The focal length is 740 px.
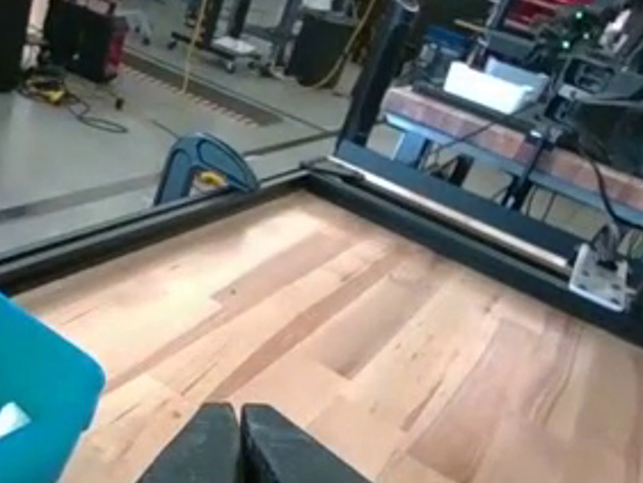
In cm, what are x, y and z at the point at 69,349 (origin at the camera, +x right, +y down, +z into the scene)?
(-9.8, 4.2, 27.8)

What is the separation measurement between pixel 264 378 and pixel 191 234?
19.6 cm

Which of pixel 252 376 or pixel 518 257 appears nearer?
pixel 252 376

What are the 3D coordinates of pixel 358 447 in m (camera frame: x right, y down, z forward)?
(0.020, 0.115, 0.415)

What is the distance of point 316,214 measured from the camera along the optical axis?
764 millimetres

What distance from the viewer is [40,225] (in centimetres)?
250.0

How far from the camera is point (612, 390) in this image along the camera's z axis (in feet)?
2.03

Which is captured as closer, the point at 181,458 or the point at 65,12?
the point at 181,458

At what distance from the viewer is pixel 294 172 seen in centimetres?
81.5

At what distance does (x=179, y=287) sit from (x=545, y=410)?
269mm

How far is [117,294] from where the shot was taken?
0.47 m

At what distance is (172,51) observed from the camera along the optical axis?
18.702 feet

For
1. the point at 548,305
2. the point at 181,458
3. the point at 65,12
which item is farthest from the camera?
the point at 65,12

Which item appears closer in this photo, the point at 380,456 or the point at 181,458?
the point at 181,458

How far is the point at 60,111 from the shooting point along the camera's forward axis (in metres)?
3.75

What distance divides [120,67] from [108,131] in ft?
4.47

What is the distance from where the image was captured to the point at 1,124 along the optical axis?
3293 mm

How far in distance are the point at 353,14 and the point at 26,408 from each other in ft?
20.35

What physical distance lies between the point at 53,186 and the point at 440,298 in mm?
2497

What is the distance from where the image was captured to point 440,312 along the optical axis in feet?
2.10

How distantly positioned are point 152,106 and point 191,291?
411.6cm

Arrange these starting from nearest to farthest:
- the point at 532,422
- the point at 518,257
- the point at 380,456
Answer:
the point at 380,456
the point at 532,422
the point at 518,257

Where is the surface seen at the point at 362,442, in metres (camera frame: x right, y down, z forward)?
(0.022, 0.114, 0.421)
